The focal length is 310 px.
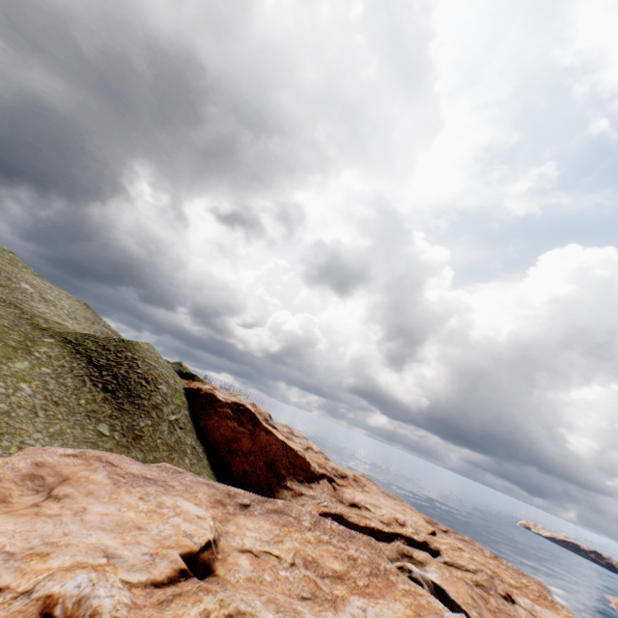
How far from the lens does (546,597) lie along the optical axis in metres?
50.2

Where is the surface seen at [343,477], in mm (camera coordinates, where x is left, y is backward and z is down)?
(-6081, -54812, 29890)

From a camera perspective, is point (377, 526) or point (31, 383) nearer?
point (31, 383)

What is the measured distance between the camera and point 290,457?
154ft

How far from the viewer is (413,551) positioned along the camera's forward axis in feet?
109

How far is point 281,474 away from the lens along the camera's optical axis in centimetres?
4462

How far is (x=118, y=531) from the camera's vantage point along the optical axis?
18.4 m

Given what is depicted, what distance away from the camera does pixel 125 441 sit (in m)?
30.7

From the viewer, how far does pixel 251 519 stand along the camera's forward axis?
91.7 feet

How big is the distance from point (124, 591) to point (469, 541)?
68021mm

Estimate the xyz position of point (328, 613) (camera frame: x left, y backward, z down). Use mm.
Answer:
(-1315, -20531, 20243)

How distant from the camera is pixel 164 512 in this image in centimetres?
2195

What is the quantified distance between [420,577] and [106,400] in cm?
3560

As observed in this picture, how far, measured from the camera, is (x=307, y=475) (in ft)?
158

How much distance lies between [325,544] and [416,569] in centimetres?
908

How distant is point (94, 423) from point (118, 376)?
7763 millimetres

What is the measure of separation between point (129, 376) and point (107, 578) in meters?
27.6

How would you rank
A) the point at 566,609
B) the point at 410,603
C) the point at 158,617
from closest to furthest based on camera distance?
1. the point at 158,617
2. the point at 410,603
3. the point at 566,609

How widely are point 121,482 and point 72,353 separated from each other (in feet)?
68.7

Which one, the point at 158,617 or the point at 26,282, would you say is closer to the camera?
the point at 158,617

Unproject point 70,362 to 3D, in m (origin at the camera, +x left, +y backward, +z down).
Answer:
(27.06, -35.12, 6.09)

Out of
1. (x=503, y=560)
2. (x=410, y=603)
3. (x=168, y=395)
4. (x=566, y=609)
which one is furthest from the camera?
(x=503, y=560)

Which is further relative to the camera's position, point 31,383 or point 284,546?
point 31,383
